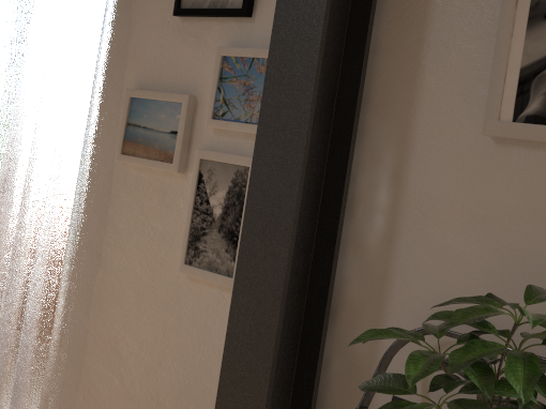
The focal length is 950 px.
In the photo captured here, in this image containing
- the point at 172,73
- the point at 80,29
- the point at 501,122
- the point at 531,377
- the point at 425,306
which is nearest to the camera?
the point at 531,377

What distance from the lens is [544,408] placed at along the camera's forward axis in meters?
1.39

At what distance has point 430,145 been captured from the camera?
1725 mm

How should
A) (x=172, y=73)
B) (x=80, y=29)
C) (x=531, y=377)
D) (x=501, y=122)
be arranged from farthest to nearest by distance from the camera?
(x=80, y=29), (x=172, y=73), (x=501, y=122), (x=531, y=377)

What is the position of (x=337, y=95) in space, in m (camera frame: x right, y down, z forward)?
(0.13, -0.21, 1.83)

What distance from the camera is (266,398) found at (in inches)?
68.4

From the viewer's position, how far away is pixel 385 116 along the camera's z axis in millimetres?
1801

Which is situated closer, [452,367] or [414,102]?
[452,367]

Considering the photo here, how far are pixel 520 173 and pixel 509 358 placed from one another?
0.47m

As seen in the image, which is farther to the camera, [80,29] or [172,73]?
[80,29]

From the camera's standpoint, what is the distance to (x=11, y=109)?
8.84 ft

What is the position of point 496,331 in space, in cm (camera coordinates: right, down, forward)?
(30, 17, 129)

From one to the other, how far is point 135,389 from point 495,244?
103 cm

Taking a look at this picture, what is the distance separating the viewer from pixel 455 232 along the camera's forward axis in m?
1.68

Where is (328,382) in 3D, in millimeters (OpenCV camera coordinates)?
(107, 344, 1861)

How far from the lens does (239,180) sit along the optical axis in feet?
6.74

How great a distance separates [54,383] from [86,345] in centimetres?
12

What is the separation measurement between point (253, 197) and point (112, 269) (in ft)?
2.33

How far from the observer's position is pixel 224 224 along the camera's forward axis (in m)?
2.08

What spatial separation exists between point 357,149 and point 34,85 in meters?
1.15

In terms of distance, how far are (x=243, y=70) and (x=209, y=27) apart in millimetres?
187

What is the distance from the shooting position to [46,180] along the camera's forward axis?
8.42ft

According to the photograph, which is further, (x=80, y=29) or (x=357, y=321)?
(x=80, y=29)
